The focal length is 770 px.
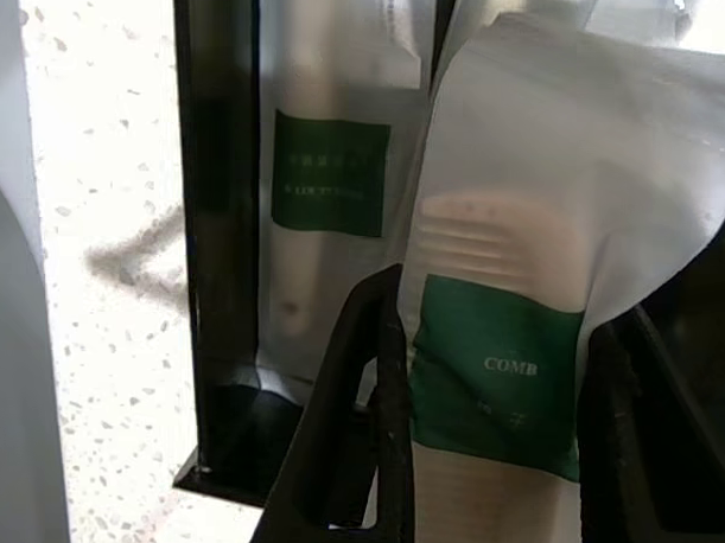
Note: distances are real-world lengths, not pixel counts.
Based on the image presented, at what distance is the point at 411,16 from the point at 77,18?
0.304ft

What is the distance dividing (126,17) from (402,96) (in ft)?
0.258

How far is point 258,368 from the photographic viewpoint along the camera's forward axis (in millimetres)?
219

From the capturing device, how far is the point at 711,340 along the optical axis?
188mm

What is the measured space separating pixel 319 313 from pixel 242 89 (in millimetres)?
58

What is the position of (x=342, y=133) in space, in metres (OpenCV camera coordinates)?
(-0.004, -0.031, 0.176)

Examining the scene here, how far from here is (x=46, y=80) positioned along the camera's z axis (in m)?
0.213

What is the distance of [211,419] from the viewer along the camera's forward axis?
0.199 metres

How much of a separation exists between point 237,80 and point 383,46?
0.035m

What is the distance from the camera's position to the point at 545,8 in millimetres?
154

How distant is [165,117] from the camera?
210 millimetres

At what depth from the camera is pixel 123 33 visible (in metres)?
0.204

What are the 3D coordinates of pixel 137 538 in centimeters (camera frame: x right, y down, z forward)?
(-8.0, 9.6, 27.5)

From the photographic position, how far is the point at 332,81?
171mm

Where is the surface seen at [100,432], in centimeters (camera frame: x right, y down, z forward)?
(-8.6, 5.3, 25.8)

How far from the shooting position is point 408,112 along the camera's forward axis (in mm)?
172

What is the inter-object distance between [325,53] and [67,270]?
0.113m
